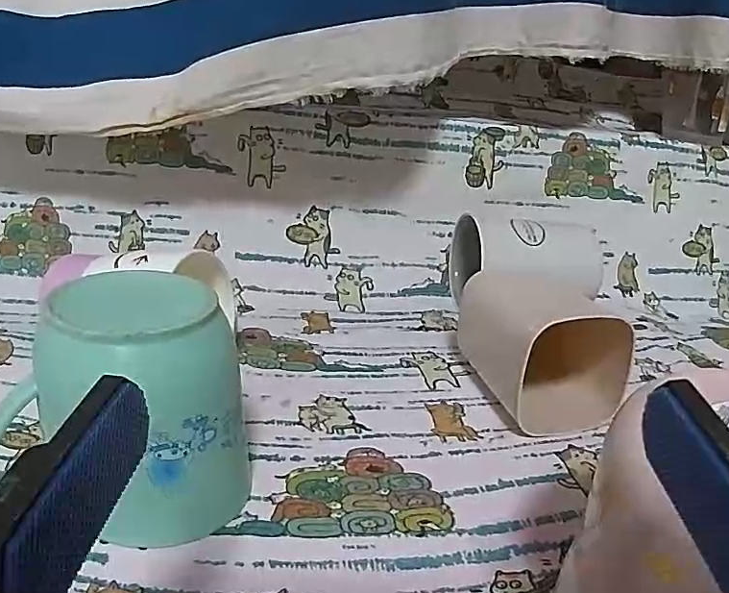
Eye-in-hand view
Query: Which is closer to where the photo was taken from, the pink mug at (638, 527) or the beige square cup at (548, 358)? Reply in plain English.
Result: Looking at the pink mug at (638, 527) and the beige square cup at (548, 358), what sits nearer the lens is the pink mug.
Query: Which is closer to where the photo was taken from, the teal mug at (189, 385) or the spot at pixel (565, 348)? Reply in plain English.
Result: Looking at the teal mug at (189, 385) and the spot at pixel (565, 348), what sits nearer the lens is the teal mug at (189, 385).
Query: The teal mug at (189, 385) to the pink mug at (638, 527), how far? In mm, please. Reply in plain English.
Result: The distance of the teal mug at (189, 385) from the pink mug at (638, 527) is about 150 mm.
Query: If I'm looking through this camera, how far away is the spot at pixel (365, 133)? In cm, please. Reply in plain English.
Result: The range from the camera to the spot at pixel (365, 133) is 48.9 cm.
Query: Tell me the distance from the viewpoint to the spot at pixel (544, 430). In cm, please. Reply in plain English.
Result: The spot at pixel (544, 430) sits 30.9 cm from the camera.
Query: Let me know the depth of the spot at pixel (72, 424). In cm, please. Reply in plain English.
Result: The camera sees the spot at pixel (72, 424) at a depth of 9.4 cm.
